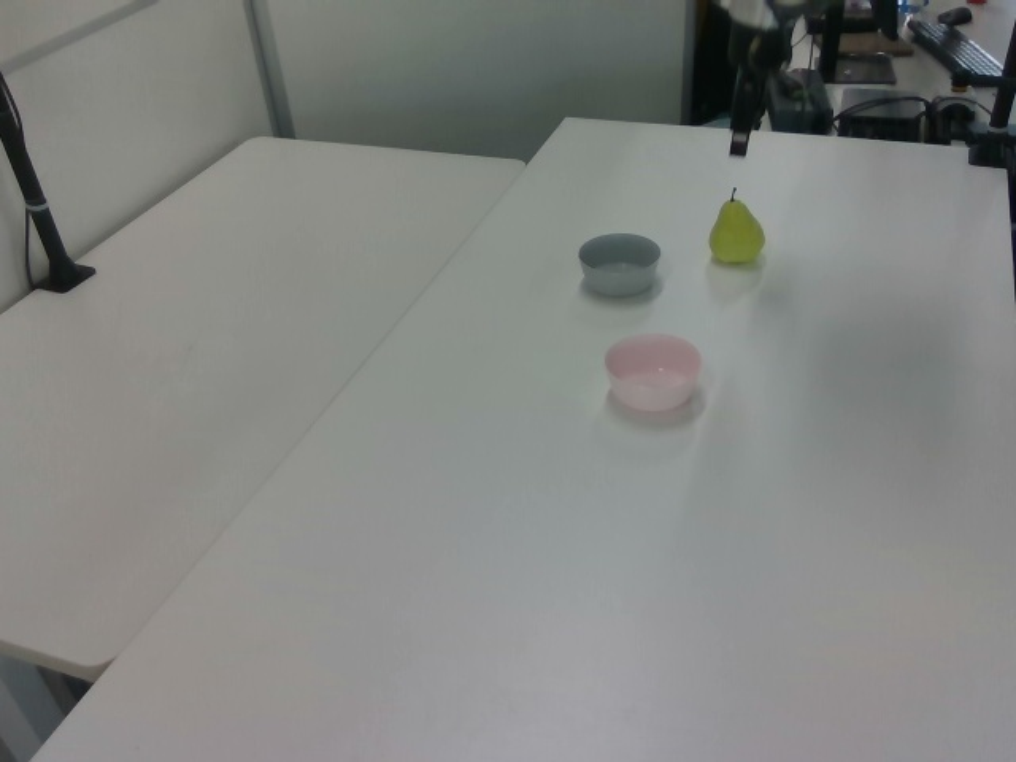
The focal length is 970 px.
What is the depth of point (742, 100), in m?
1.192
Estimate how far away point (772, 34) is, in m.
1.167
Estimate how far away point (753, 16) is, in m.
1.151
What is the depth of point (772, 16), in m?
1.145
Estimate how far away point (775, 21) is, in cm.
114.9
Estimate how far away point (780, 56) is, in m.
1.190
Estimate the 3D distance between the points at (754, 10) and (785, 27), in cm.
5.9
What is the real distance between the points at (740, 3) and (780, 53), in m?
0.081
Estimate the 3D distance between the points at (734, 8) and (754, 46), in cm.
5.2
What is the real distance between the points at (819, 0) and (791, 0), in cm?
2.9
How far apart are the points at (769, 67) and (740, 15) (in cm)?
7.5
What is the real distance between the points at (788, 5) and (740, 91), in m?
0.165
